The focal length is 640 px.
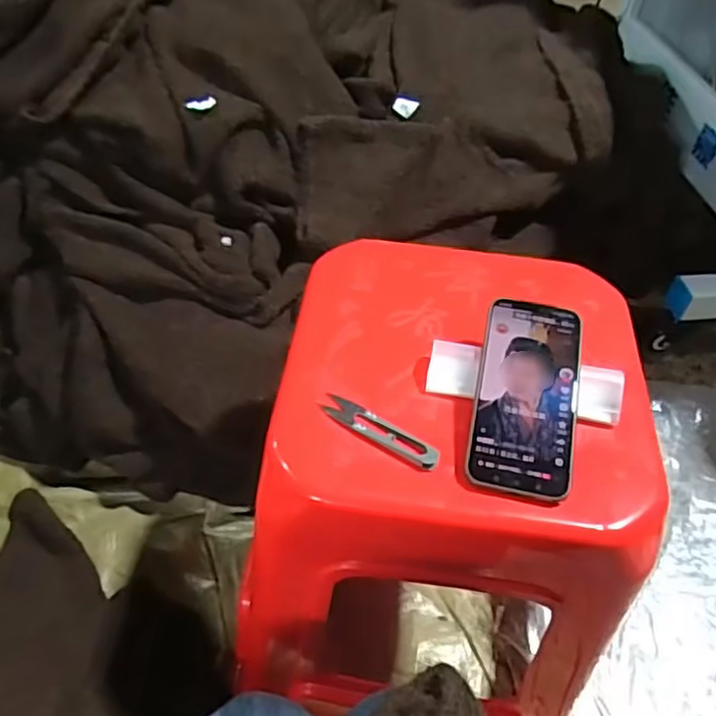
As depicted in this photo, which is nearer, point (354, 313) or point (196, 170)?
point (354, 313)

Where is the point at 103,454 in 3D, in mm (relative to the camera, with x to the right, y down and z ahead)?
(-379, 144, 954)

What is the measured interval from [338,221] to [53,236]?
408mm

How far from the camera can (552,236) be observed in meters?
1.118

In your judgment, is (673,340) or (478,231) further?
(673,340)

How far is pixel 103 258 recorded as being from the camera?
2.902 feet

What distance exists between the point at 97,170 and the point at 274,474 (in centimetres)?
63.4

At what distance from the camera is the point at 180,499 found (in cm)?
98.9

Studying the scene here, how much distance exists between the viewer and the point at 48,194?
0.922 m

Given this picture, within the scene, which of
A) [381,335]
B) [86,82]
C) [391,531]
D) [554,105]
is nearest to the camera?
[391,531]

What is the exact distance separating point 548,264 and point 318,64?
1.819 feet

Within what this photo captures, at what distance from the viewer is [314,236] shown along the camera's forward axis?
0.914 m

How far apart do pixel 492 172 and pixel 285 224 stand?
0.330m

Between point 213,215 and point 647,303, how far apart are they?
2.749ft

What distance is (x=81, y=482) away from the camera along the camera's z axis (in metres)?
0.984

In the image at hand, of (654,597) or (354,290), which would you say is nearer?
(354,290)

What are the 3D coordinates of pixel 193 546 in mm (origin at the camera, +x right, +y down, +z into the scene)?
(-241, 275, 935)

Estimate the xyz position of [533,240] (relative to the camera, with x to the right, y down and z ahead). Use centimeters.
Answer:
(30.2, -20.2, 110.0)

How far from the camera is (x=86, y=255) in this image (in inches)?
35.04

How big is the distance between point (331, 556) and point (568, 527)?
18.2 centimetres

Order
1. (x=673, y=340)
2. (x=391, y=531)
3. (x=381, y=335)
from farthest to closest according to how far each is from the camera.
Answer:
(x=673, y=340), (x=381, y=335), (x=391, y=531)

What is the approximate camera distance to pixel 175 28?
910 mm

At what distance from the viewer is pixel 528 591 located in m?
0.514
